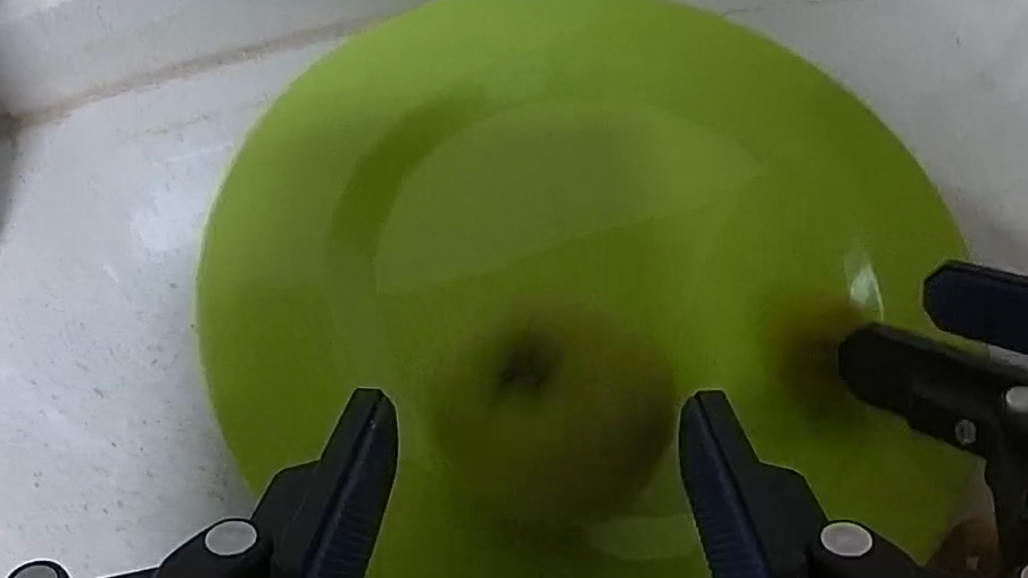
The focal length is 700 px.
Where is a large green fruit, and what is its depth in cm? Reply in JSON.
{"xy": [555, 419], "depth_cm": 16.6}
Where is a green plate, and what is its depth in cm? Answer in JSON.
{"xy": [486, 157], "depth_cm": 21.1}
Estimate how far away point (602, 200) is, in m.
0.207
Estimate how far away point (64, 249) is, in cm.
18.1
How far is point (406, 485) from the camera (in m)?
0.145
